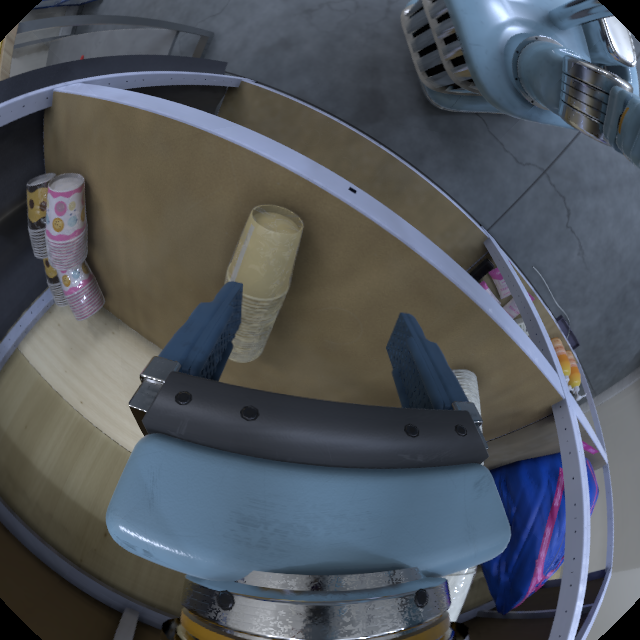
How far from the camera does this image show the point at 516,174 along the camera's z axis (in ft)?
2.259

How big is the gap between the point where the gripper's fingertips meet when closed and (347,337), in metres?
0.203

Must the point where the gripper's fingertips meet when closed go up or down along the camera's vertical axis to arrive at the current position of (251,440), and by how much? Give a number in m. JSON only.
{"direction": "down", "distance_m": 0.029}

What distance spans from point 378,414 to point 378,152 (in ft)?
2.971

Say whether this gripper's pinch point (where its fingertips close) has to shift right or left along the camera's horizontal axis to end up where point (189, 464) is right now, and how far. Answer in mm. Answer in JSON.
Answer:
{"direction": "left", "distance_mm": 26}

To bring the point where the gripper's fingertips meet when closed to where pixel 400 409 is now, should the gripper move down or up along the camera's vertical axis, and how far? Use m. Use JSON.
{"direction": "down", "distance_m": 0.028}

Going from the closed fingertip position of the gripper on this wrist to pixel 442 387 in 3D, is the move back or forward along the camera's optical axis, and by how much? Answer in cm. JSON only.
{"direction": "back", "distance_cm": 5.7}

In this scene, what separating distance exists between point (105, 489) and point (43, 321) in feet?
1.512

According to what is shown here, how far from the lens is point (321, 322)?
1.127 feet

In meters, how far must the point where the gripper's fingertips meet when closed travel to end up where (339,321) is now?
0.182

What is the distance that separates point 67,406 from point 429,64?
1.260 m

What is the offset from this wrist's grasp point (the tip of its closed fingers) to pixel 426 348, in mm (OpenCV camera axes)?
(53, 16, -35)

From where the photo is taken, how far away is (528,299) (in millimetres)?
555

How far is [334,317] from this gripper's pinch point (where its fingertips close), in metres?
0.178

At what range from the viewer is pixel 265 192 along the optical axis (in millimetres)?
234

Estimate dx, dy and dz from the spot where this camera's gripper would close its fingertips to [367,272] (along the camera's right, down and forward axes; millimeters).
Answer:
(52, -50, 118)

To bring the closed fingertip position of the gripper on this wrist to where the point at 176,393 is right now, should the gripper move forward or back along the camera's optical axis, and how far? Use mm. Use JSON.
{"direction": "back", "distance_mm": 97}

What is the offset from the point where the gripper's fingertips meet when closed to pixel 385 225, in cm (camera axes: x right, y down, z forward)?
(6.4, -9.0, 7.6)

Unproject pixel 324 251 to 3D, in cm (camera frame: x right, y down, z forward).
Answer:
(0.5, -7.3, 26.7)

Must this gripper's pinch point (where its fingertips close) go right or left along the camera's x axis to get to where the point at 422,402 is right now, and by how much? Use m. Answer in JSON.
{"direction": "right", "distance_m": 0.046}
